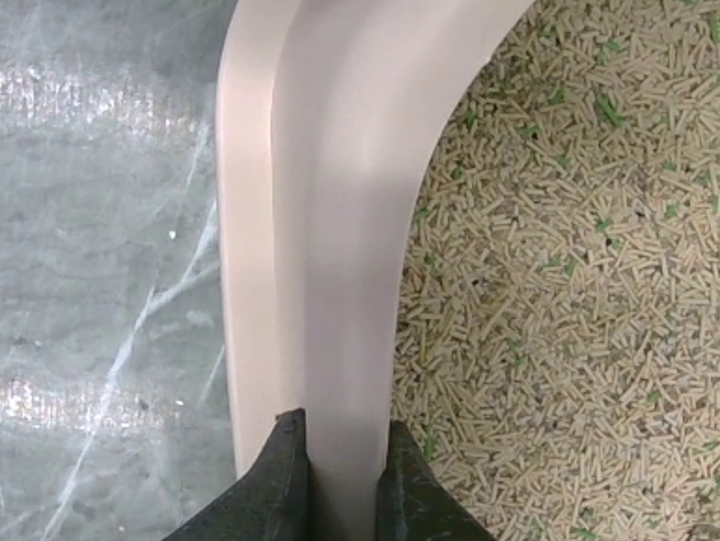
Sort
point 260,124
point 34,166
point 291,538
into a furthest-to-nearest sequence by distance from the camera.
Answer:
point 34,166 → point 260,124 → point 291,538

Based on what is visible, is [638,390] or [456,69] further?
[638,390]

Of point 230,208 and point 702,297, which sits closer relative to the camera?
point 230,208

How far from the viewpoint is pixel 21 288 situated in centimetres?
24.5

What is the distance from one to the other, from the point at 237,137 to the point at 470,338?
102 millimetres

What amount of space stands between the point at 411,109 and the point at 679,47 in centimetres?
17.8

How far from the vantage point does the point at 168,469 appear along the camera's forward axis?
0.255 m

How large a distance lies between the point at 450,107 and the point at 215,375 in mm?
172

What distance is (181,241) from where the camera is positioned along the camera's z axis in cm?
25.0

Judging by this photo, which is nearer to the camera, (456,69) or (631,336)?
(456,69)

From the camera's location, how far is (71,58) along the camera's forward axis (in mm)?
242

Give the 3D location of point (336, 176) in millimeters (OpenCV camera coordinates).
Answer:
(-3, -14, 113)

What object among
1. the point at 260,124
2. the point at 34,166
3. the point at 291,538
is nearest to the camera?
the point at 291,538

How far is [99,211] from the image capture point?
0.246m

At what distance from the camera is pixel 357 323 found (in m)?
0.116

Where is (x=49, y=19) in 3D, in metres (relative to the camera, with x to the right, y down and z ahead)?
(-0.097, -0.078, 0.240)

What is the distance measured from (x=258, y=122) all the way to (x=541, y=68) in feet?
0.323

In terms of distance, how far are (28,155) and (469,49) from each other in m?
0.186

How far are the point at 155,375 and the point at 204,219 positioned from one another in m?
0.056

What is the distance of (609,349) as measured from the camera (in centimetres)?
25.1

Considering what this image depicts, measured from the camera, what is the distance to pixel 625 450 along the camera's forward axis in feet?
0.829

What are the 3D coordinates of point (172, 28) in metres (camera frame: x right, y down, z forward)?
(-0.060, -0.077, 0.245)

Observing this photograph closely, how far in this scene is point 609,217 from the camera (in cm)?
24.8
